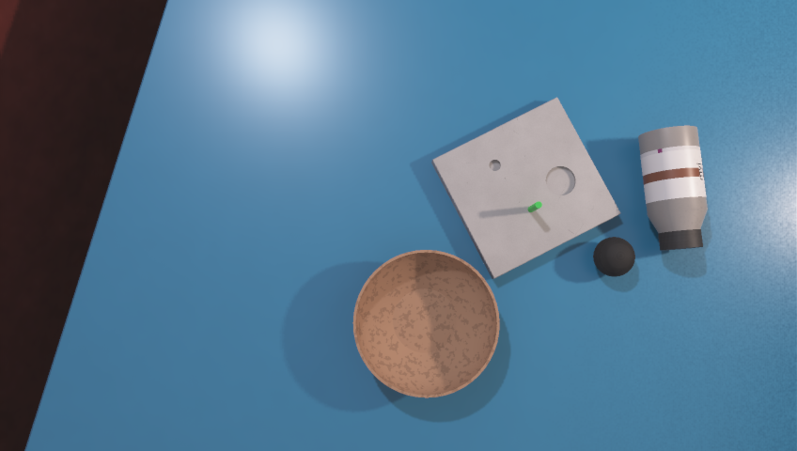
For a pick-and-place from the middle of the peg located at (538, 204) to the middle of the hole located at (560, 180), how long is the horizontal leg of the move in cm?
~3 centimeters
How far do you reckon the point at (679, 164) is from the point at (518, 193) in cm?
~12 centimeters
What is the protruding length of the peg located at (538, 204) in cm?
~3 centimeters
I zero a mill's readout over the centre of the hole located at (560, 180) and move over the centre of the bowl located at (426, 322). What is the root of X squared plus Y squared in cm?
~15 centimeters
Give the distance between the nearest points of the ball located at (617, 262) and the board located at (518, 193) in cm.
~1 centimeter
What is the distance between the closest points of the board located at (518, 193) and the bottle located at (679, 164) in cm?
~2 centimeters
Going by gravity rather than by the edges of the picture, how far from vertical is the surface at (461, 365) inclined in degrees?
~43°
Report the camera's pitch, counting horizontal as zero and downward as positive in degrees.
~84°
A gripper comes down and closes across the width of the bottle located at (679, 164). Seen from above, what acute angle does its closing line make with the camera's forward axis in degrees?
~86°
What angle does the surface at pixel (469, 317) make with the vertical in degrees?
~54°
